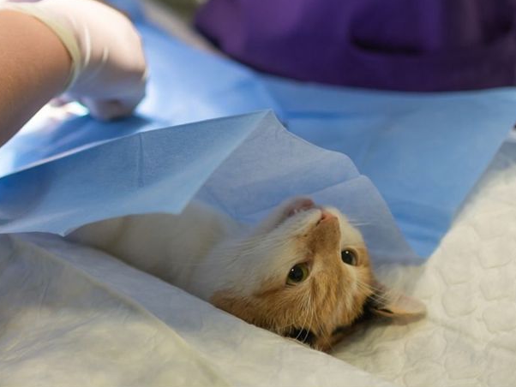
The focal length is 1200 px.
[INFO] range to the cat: 0.82 m
